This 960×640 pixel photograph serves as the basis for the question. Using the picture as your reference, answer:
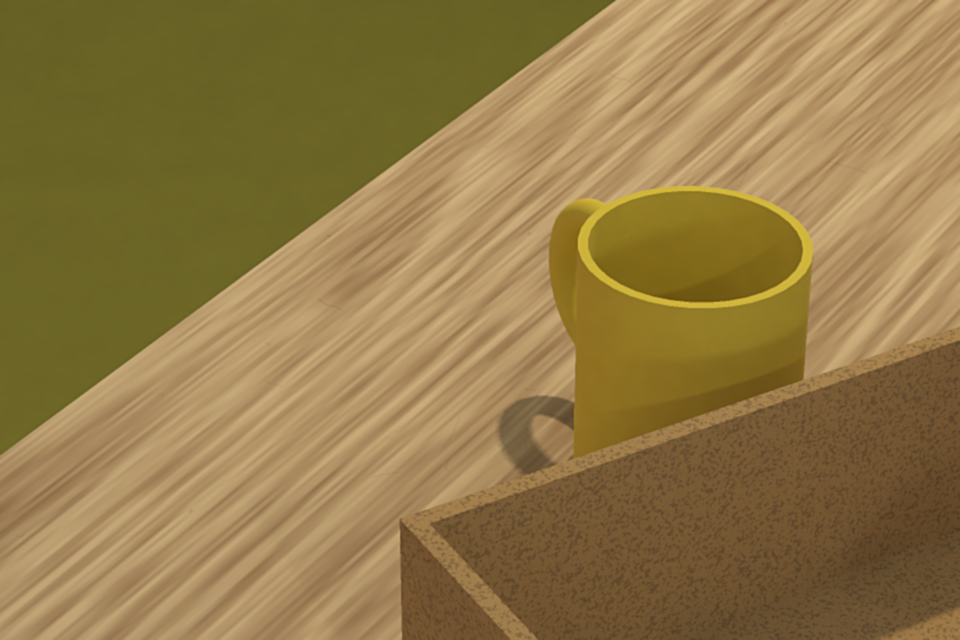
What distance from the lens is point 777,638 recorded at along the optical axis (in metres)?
0.81

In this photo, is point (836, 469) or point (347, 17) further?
point (347, 17)

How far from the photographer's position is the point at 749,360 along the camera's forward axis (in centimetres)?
82.6

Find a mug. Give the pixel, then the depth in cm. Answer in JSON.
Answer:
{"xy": [670, 342], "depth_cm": 82.0}

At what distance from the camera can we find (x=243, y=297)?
38.32 inches

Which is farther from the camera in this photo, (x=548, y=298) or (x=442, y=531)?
(x=548, y=298)

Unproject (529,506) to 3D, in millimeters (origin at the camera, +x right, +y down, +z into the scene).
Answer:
(13, 50, 756)

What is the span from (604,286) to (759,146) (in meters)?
0.26

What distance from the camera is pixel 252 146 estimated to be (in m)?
2.38

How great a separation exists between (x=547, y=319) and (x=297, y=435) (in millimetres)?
107

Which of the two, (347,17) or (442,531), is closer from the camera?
(442,531)

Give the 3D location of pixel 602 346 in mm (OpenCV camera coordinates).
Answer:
(36, 8, 836)

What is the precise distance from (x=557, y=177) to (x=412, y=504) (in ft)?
0.69

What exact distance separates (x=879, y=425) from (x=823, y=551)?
0.04 metres

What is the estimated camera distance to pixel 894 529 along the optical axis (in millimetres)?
840

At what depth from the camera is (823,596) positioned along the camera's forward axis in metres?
0.83

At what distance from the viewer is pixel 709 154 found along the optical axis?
105.8 centimetres

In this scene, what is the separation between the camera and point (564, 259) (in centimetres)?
90.4
